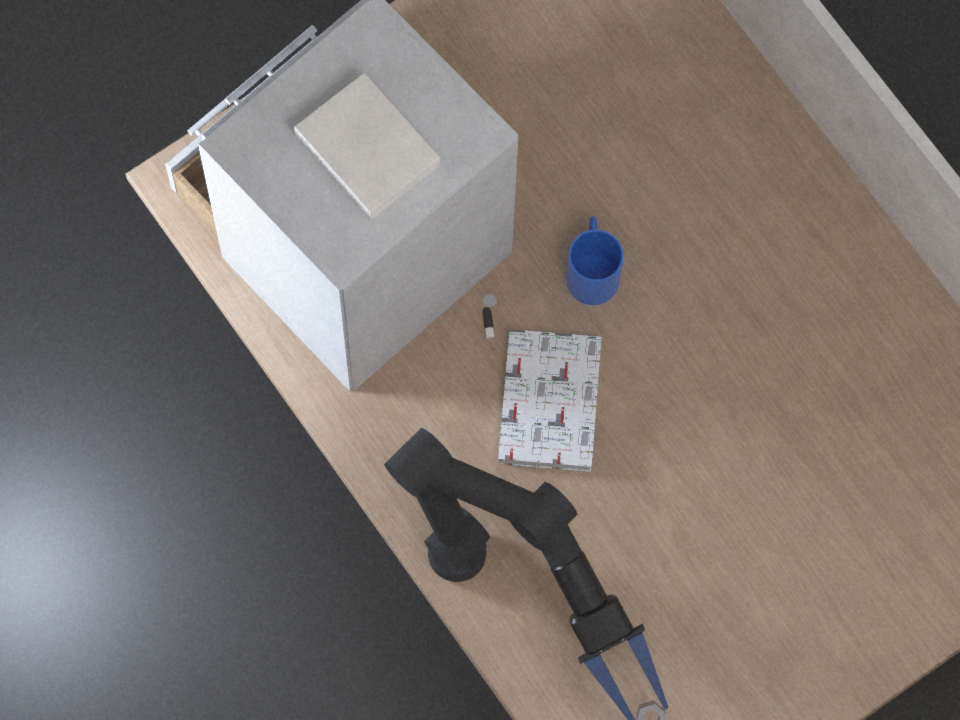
What depth would a depth sensor at the camera report for the box seen at (x=367, y=146)? Use feet.
Answer: Approximately 14.4 ft
Depth reading at the mug seen at (x=594, y=266)? Use feet.
Answer: Approximately 16.0 ft
Judge whether the plug seen at (x=488, y=322) lies more than 40 ft away from the camera.
Answer: No
How far is the book seen at (x=550, y=400) from me, looking through this camera? Use feet.
Answer: Approximately 15.8 ft
How far away from the viewer does the spot at (x=398, y=326) sit? Use feet.
Answer: Approximately 15.5 ft
Guess how far the spot at (x=237, y=190) is from the lens. Use feet.
Answer: Approximately 14.6 ft
How far away from the viewer does the spot at (x=592, y=265) sit? Use feet.
Answer: Approximately 16.0 ft
What's the straight distance from the spot at (x=23, y=569) over to the box seen at (x=367, y=146)? Use feet.
Answer: Approximately 4.3 ft
